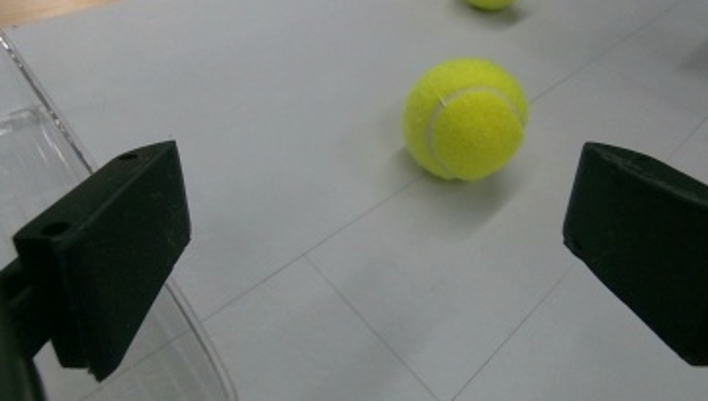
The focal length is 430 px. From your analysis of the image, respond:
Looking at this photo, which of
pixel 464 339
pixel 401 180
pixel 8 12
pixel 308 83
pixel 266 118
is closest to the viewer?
pixel 464 339

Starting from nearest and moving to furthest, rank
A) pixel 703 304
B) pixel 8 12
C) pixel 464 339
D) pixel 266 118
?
pixel 703 304 < pixel 464 339 < pixel 266 118 < pixel 8 12

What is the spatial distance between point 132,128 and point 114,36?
0.116 meters

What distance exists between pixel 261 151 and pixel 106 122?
0.098 m

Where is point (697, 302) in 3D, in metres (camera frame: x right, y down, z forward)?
(0.053, 0.016, 0.066)

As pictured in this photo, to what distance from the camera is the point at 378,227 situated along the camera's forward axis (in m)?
0.221

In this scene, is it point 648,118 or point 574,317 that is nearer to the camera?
point 574,317

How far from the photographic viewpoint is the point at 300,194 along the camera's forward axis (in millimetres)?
232

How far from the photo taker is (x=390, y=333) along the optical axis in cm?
18.5

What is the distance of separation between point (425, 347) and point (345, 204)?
8.5cm

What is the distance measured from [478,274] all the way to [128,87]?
0.818ft

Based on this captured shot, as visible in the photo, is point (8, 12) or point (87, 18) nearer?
point (87, 18)

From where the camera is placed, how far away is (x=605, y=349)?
19.0 centimetres

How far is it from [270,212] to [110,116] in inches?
5.03

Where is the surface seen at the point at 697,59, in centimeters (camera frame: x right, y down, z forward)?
(30.1, -12.4, 37.2)

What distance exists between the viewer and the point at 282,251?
0.207 metres

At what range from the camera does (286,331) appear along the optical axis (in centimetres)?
18.1

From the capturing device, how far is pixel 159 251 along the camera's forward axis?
0.083 metres

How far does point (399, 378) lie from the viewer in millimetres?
173

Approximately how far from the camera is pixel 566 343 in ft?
0.623

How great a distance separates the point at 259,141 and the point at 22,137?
135 millimetres

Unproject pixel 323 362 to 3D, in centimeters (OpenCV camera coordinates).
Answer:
(-1.3, 6.7, 17.4)

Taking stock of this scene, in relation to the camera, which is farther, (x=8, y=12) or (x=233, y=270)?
(x=8, y=12)
